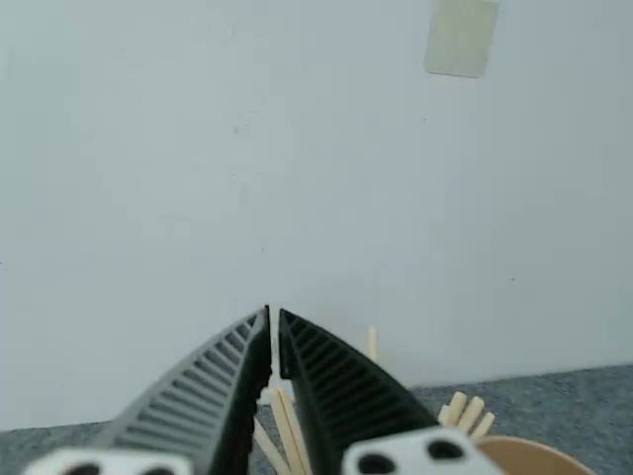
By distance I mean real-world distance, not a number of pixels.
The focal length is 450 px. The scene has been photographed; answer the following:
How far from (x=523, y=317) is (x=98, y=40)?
46.9cm

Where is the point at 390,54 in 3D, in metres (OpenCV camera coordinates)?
(0.057, -0.142, 0.348)

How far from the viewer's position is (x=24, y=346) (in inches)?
16.19

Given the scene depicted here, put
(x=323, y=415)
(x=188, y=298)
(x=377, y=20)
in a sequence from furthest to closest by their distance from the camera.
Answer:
(x=188, y=298)
(x=377, y=20)
(x=323, y=415)

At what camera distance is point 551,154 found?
1.314 feet

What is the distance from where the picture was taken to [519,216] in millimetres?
426

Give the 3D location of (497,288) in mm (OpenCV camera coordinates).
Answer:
(186, 52, 460)

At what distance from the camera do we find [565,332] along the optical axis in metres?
0.500

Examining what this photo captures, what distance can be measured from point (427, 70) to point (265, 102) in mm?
131

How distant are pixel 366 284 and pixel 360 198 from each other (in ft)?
0.301

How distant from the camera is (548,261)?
0.453 meters

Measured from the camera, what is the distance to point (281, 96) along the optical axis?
1.156ft

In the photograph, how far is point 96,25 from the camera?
1.027ft

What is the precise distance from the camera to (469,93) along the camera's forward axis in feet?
1.208

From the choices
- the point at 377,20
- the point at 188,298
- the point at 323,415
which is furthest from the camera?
the point at 188,298

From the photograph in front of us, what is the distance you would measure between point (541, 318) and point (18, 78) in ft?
1.725

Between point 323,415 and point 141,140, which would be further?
point 141,140

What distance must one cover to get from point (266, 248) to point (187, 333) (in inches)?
4.67

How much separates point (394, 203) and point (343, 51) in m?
0.136

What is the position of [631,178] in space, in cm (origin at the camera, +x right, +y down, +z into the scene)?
(29.7, -5.6, 42.1)

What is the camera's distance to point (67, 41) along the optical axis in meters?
0.314

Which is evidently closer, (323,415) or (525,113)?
(323,415)
